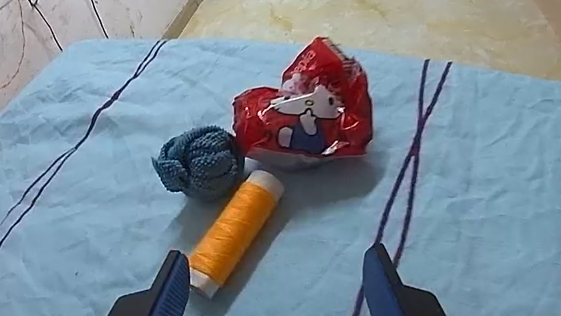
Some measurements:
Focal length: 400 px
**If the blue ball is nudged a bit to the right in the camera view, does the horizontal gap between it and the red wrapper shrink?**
yes

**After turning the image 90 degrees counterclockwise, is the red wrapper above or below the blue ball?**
above

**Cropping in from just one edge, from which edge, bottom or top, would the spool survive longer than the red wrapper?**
top

